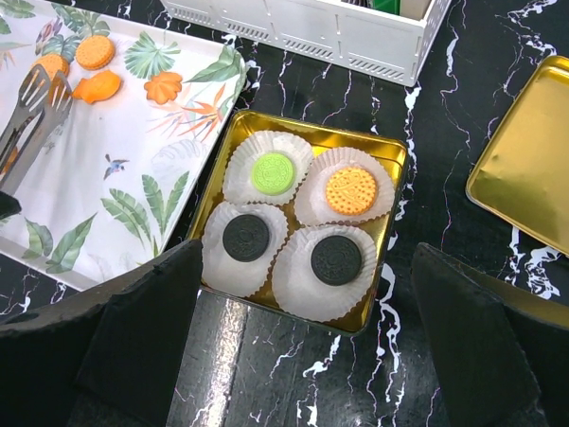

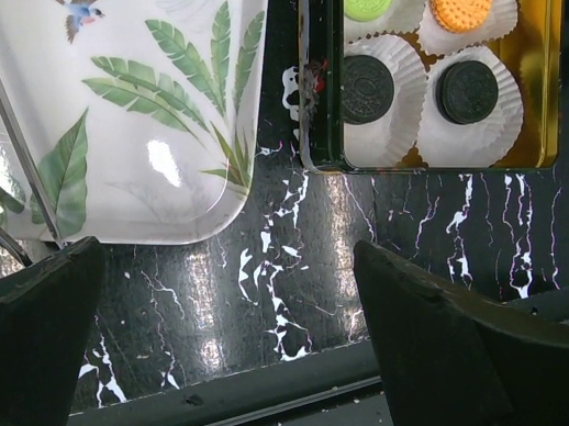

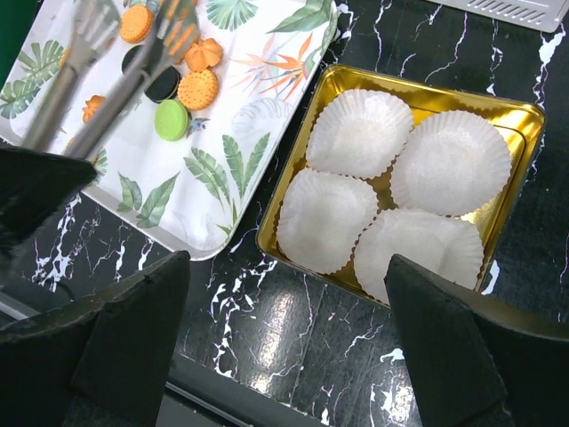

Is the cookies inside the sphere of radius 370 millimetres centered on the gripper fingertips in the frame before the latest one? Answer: yes
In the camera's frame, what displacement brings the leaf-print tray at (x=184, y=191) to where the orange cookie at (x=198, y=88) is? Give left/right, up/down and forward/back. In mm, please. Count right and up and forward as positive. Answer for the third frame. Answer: [16, 112, -2]
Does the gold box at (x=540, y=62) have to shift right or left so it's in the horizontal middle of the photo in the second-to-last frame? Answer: left
